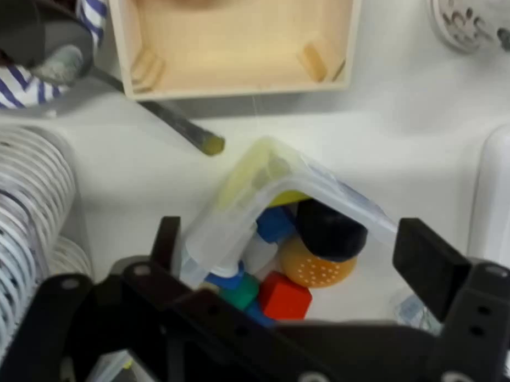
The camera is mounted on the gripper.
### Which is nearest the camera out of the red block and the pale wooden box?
Of the red block and the pale wooden box, the shallower in depth is the pale wooden box.

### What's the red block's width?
Edge to edge, the red block spans 48 millimetres.

